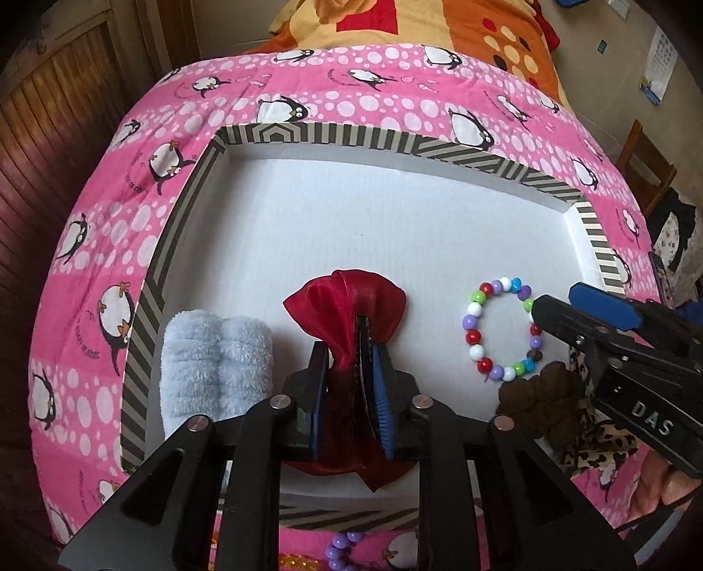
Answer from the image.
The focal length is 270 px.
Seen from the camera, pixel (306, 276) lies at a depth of 15.5 cm.
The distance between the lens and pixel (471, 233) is 17.9 cm.
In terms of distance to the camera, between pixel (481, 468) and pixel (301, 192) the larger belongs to pixel (301, 192).
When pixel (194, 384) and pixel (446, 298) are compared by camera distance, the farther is pixel (446, 298).
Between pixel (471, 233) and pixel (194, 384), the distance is 19.0 cm.
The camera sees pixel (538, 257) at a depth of 17.9 cm.
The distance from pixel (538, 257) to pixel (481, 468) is 18.3 cm.
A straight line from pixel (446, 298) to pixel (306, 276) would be 8.4 cm long.
